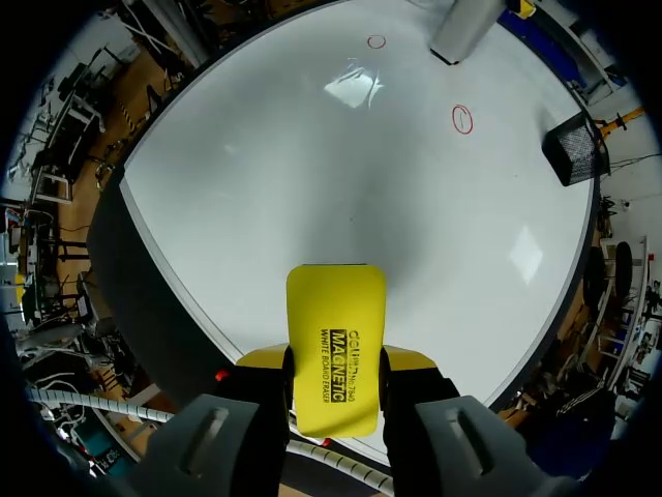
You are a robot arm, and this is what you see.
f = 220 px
Looking through the camera, point (193, 233) is about 182 mm away.
Point (457, 356) is at a depth of 175 mm.
From the lens, point (507, 136) is about 177 mm away.
From the look of it, point (153, 288) is 184 mm from the camera.
Point (501, 255) lies at roughly 176 mm from the camera.
Seen from the camera, point (457, 140) lies at a depth of 178 mm.
In this image, the depth of point (160, 168) is roughly 185 mm.
